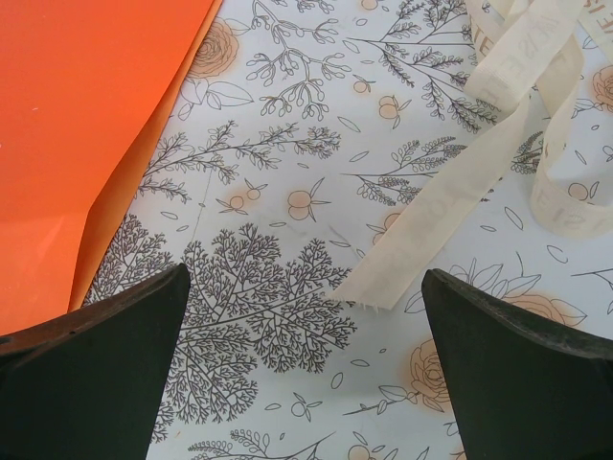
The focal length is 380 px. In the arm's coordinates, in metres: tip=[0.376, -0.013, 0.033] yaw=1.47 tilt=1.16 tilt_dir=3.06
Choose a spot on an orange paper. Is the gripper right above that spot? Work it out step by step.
Orange paper: pixel (94, 71)
Going straight down, the gripper lands at: (306, 285)
Error right in the image ≈ -0.116 m
Error up in the image ≈ 0.114 m
Image right, in the arm's axes = (cos(yaw), sin(yaw)) = (cos(1.47), sin(1.47)) = (0.101, 0.995)
Image up, in the arm's axes = (-sin(yaw), cos(yaw)) = (-0.995, 0.101)
Move = error right × image right + error up × image up = -0.116 × (0.101, 0.995) + 0.114 × (-0.995, 0.101) = (-0.125, -0.104) m
Goal = tip + move = (0.376, -0.013) + (-0.125, -0.104) = (0.251, -0.117) m
Length of the move = √((-0.125)² + (-0.104)²) = 0.163 m
Lined up (within 0.02 m)? 0.163 ≥ 0.02, so no
